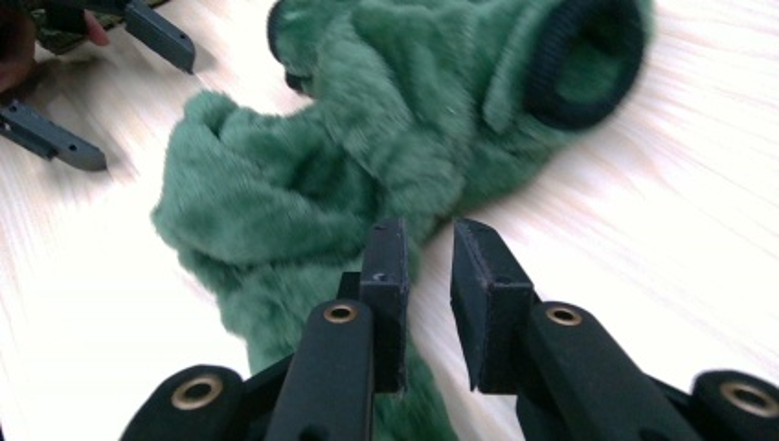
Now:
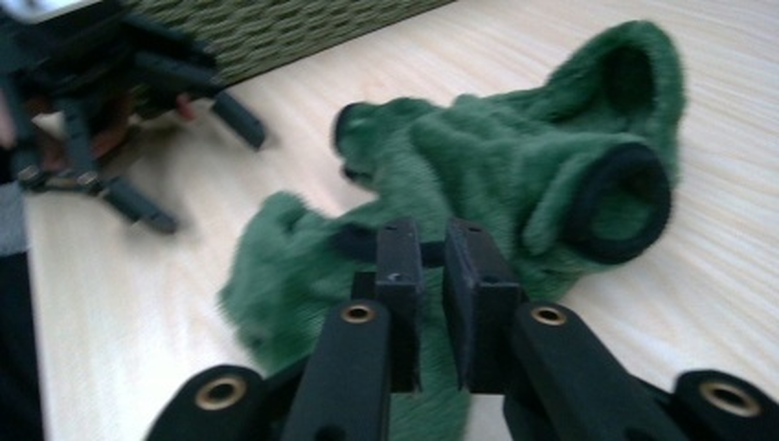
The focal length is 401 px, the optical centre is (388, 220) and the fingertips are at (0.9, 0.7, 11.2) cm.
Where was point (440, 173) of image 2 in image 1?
[387, 59]
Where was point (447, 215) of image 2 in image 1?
[398, 102]
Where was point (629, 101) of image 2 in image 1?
out of view
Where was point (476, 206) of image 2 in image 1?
[430, 83]
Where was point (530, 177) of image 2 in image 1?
[486, 39]
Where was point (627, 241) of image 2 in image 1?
[598, 103]
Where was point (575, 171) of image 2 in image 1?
[535, 22]
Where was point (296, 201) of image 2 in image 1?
[221, 96]
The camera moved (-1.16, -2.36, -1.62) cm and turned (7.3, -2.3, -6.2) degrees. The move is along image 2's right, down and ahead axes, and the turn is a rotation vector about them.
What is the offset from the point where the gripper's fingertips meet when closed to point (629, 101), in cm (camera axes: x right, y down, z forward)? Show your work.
In image 1: out of view, so can't triangulate
Depth ≈ 22.2 cm
Right of the camera ≈ 13.5 cm
Down from the camera ≈ -6.6 cm
From the fingertips = (right, down, depth) − fingertips = (13.5, -6.6, 22.2) − (0.9, 0.7, 11.2) = (12.6, -7.3, 11.0) cm
Would the fingertips close on that exact spot? no
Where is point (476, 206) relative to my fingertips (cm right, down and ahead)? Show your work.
In image 1: (430, 83)
Lens distortion: small
With the camera's turn undone = (430, 83) rotated by (-7.3, 2.3, 6.2) degrees = (456, 143)
Shift in y = 143 − 206 = -63 px
Pixels from centre = 143 − 220 = -77 px
Depth = (focal length × move down − pixels from centre × move ahead) ÷ shift = (401 × (-2.36) − (-77) × (-1.62)) ÷ (-63) = (-946.36 − 124.74) ÷ (-63) = -1071.1 ÷ (-63) = 17.0 cm
Right of the camera = (x − centre x) × depth ÷ focal length = (476 − 388) × 17.0 ÷ 401 = 3.7 cm
Down from the camera = (y − centre y) × depth ÷ focal length = (206 − 220) × 17.0 ÷ 401 = -0.6 cm
From the fingertips = (right, down, depth) − fingertips = (3.7, -0.6, 17.0) − (0.9, 0.7, 11.2) = (2.8, -1.3, 5.8) cm
Would the fingertips close on that exact spot? no
